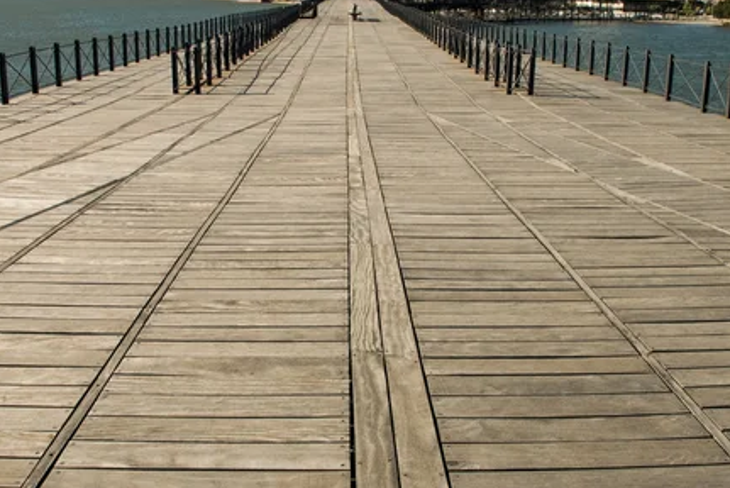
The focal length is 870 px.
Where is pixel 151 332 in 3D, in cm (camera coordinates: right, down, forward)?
(-138, 57, 570)

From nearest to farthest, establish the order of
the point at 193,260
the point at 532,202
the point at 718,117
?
the point at 193,260 → the point at 532,202 → the point at 718,117

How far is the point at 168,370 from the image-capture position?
5140mm

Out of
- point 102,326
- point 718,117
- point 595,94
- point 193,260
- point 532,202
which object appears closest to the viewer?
point 102,326

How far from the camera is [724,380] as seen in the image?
5.07 metres

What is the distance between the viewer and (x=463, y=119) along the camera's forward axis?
51.6ft

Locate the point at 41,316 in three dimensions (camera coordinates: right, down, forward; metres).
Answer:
(-2.19, 0.49, 5.96)

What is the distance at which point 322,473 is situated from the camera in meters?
4.07

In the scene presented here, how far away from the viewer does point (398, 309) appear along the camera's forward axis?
6.17 meters

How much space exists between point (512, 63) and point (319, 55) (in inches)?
463

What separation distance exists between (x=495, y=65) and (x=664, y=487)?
18.3 meters

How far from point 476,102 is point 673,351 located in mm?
13127

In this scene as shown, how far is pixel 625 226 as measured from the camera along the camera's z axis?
27.9 ft

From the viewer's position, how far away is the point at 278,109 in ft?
55.3

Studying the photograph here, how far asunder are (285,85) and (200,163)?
9.89m

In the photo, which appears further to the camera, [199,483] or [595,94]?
[595,94]

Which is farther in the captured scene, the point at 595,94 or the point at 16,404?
the point at 595,94

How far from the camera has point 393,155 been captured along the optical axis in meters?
12.2

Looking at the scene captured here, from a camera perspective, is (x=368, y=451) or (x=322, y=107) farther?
(x=322, y=107)

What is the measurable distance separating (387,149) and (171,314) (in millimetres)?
6973

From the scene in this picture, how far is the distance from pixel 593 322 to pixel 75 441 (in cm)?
342

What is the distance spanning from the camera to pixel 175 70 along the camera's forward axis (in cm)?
1952

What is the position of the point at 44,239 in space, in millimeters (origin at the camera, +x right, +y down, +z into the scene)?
(-2853, -40, 7838)
